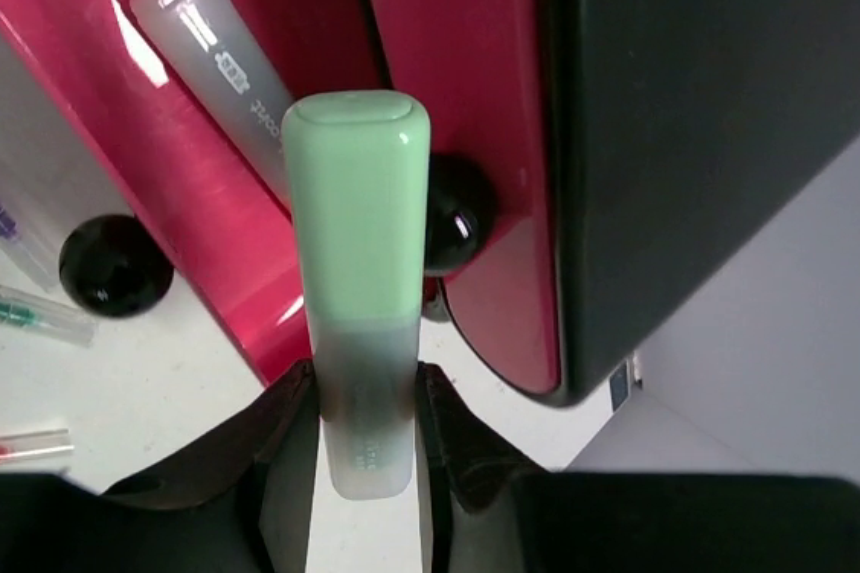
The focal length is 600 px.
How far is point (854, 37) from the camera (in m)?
0.19
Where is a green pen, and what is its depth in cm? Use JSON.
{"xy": [12, 308], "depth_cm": 24.6}
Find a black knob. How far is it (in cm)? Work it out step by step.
Location: (115, 272)
Edge pixels: (79, 226), (144, 310)
Apparent span = √((144 - 79)² + (310 - 226)²) = 106 px
Real span ≈ 2.9 cm
Depth = focal length · real span / apparent span = 600 · 2.9 / 106 = 16.4 cm
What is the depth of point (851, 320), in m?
0.45
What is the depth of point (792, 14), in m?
0.15
